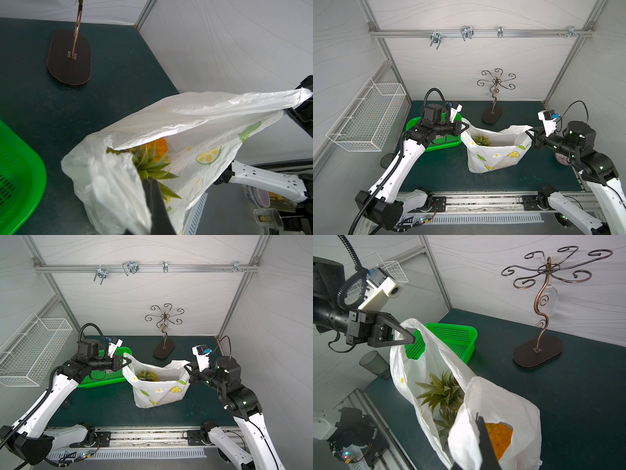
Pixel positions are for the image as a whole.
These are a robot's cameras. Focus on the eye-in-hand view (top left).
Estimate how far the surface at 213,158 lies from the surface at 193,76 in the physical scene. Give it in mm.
Approximately 542 mm.
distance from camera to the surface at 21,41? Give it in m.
Approximately 0.348 m.
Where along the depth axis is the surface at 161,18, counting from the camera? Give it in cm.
Approximately 69.2 cm.
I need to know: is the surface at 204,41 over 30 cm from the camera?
Yes.
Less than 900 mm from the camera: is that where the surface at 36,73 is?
Yes.
